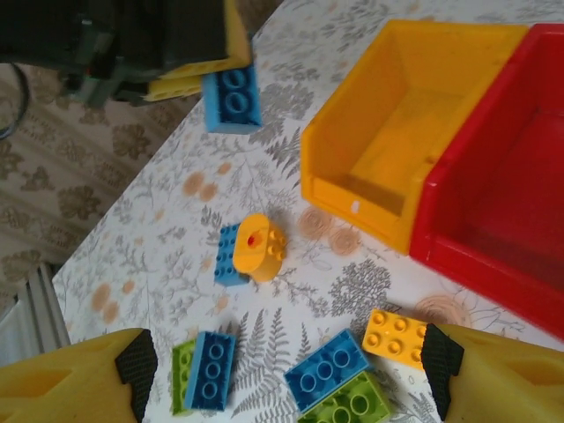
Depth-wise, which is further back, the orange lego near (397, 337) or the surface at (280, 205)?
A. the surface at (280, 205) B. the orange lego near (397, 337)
A
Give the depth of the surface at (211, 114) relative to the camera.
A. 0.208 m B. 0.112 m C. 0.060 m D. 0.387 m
A
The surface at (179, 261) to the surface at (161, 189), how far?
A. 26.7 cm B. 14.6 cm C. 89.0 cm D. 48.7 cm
B
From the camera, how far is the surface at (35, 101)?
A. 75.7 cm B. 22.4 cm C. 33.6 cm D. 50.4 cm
D
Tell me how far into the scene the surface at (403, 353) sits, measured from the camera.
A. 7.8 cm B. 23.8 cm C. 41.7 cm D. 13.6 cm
B
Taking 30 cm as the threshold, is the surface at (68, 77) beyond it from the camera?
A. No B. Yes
A
